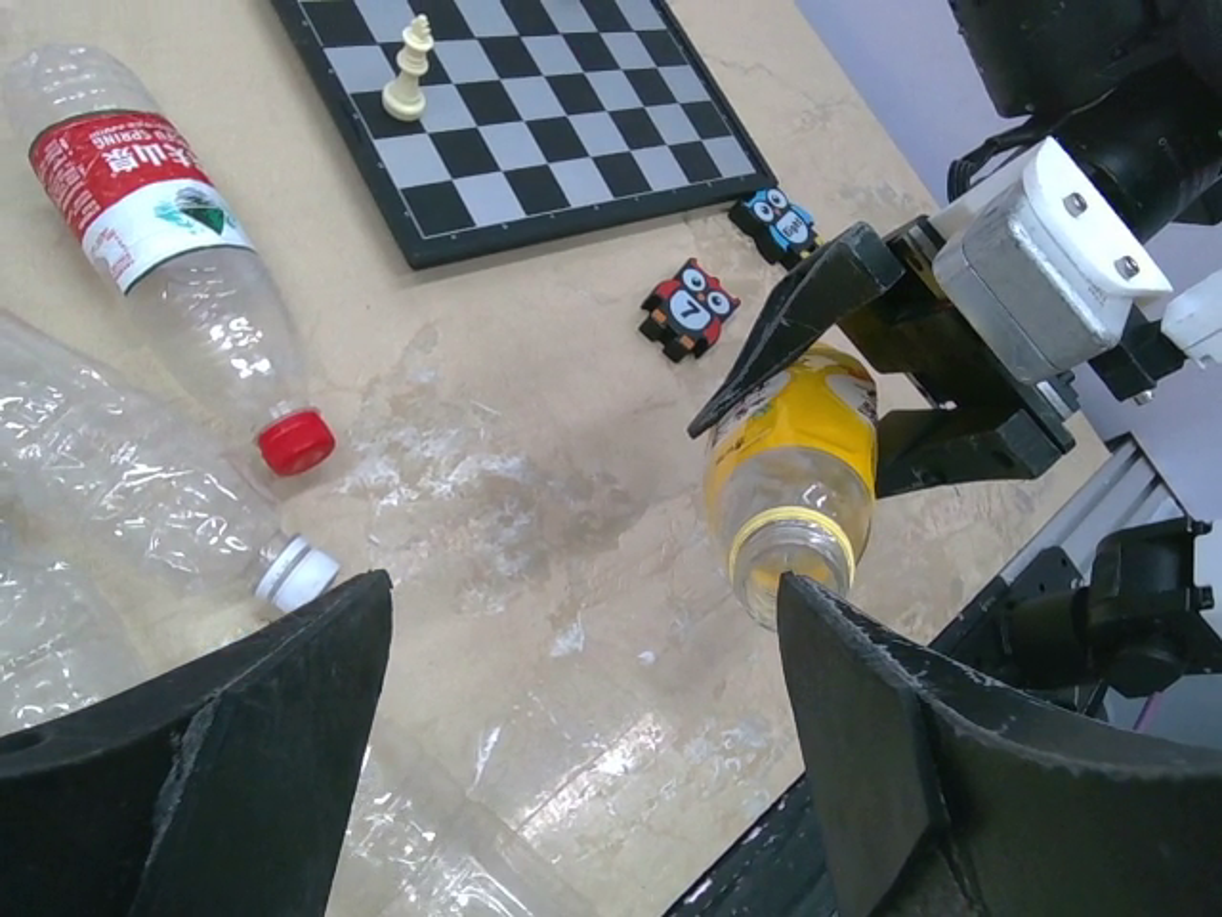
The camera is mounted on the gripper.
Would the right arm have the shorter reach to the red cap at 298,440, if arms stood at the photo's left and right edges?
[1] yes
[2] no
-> 2
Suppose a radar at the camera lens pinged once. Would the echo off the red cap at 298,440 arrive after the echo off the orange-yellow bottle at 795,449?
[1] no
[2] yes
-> 2
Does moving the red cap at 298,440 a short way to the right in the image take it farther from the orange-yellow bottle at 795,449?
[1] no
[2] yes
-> 1
